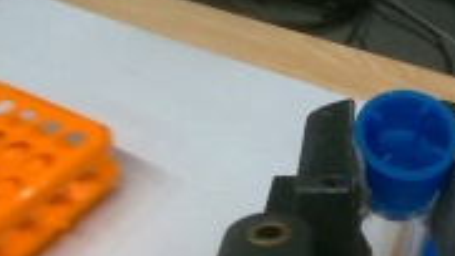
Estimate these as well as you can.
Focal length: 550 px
Pixel column 56, row 114 is how far from the camera (meters)? 0.373
Give the depth of the tube at column 401, row 184 relative to the camera. Measure in meters. 0.078
camera to pixel column 312, row 21 distance pls
Measure in meters. 1.733
